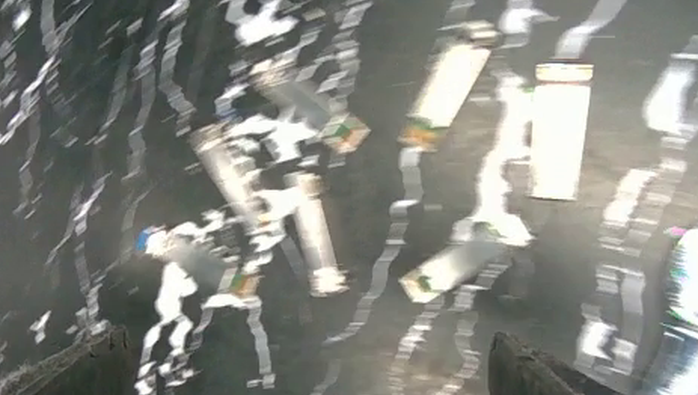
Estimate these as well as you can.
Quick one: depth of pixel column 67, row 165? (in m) 0.343 m.
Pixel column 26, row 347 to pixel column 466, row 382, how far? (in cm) 23.7 cm.
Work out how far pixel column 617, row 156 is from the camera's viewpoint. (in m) 0.272 m.
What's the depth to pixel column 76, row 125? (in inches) 13.4 in.
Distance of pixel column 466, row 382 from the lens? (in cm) 28.4 cm.
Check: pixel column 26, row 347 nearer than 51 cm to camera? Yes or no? Yes.
